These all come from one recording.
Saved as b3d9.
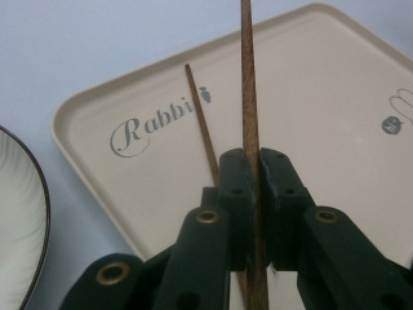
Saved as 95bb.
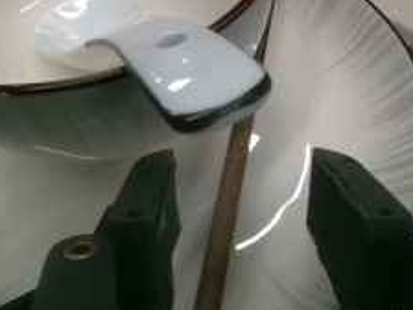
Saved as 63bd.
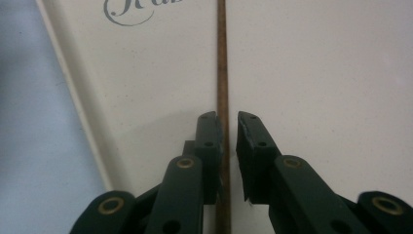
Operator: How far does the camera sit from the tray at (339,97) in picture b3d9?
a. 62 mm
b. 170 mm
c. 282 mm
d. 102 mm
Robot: c
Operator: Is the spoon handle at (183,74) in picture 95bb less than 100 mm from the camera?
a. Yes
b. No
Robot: a
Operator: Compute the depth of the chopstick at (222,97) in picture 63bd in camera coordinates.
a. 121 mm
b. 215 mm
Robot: a
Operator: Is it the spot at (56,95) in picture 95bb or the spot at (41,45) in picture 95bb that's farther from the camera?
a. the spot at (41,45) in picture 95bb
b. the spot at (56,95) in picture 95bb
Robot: a
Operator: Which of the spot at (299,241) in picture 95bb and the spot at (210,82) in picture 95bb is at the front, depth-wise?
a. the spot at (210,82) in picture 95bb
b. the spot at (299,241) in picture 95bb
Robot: a
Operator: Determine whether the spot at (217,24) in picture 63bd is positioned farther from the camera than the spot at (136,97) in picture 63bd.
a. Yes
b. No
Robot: a
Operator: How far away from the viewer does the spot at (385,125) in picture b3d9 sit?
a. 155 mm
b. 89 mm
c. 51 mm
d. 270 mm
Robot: d
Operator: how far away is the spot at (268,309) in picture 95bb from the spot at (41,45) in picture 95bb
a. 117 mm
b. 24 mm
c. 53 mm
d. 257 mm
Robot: a
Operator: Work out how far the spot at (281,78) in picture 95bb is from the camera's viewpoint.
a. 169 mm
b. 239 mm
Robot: a
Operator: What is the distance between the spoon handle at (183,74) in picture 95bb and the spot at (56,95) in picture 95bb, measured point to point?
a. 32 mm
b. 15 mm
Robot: a
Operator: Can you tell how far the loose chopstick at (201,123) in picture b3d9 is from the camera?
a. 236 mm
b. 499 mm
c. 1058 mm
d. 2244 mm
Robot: a
